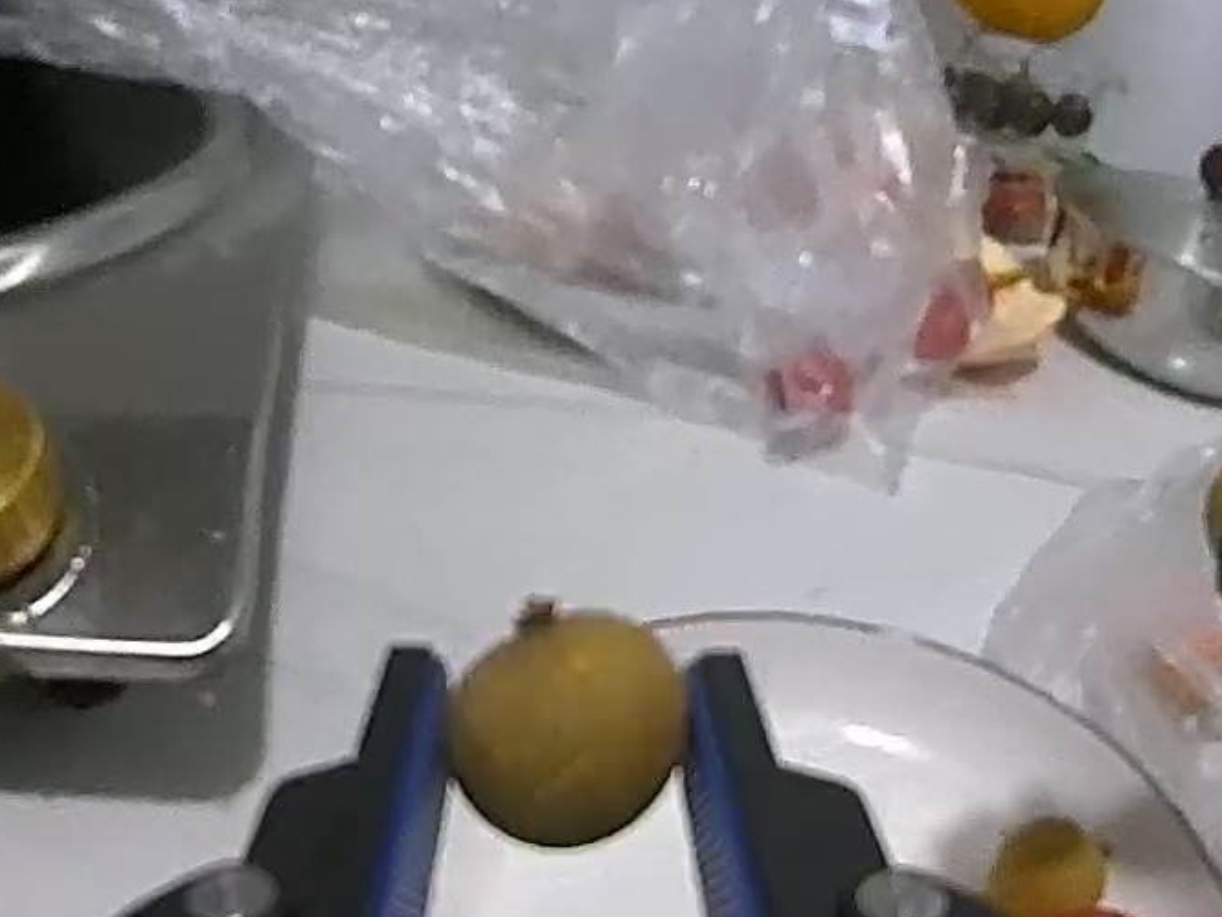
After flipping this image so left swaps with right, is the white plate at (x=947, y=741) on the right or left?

left

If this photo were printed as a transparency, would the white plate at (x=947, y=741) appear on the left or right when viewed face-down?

left

